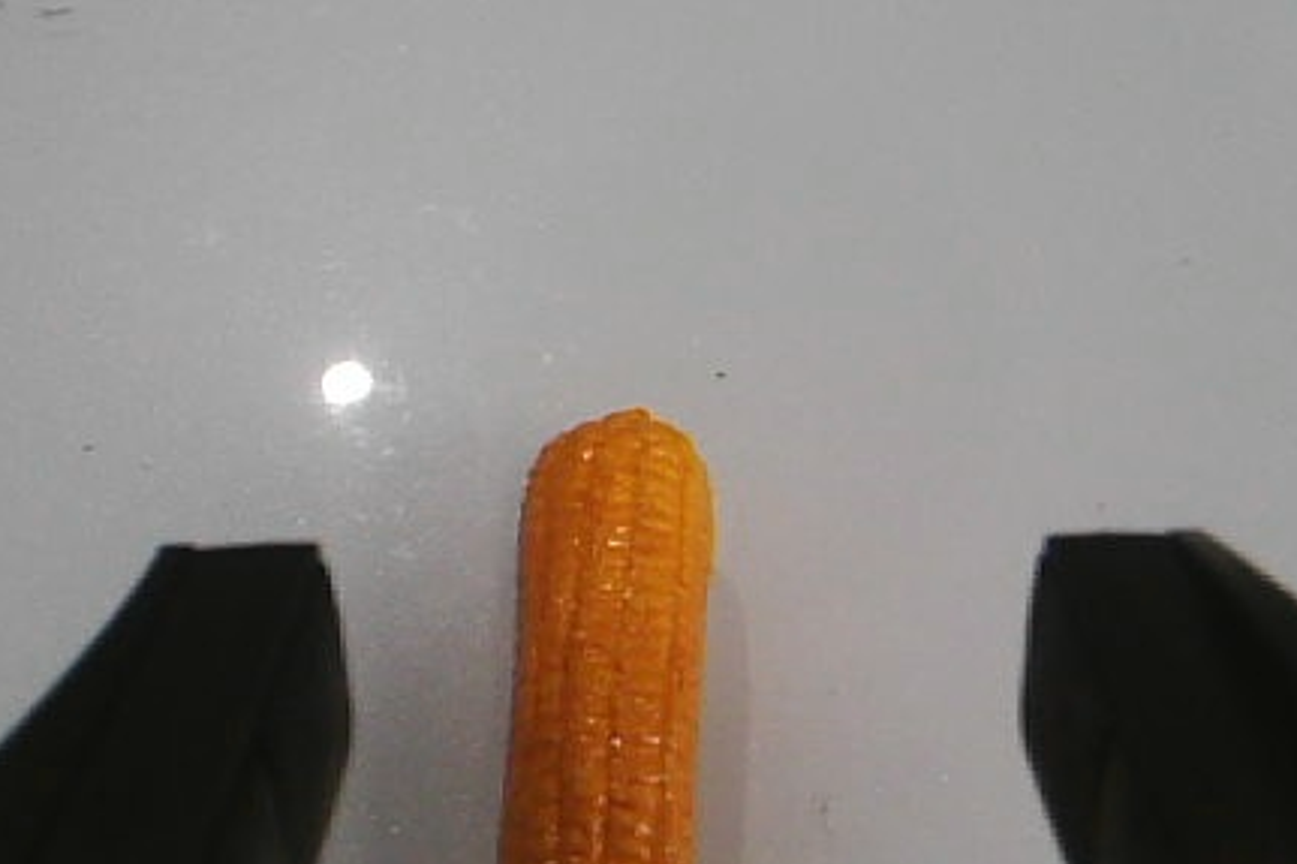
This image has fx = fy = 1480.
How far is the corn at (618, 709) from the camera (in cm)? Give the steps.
Physical span ≈ 3.9 cm
Opposite edges: (512, 703), (701, 714)
Apparent span = √((701 − 512)² + (714 − 703)²) = 189 px
Depth = focal length × physical span / apparent span = 1480 × 3.9 / 189 = 30.5 cm
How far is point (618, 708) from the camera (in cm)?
30.0
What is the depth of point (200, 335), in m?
0.40
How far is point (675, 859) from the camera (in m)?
0.29
